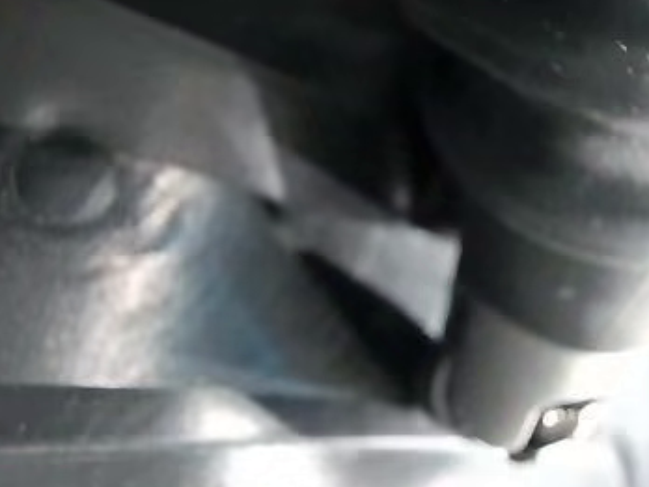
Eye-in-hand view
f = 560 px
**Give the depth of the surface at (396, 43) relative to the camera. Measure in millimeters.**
93mm

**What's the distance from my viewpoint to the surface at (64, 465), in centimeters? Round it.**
8cm

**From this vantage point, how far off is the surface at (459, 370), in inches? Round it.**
3in

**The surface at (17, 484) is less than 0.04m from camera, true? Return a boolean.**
false

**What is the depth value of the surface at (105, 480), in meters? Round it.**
0.09m

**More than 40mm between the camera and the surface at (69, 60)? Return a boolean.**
true

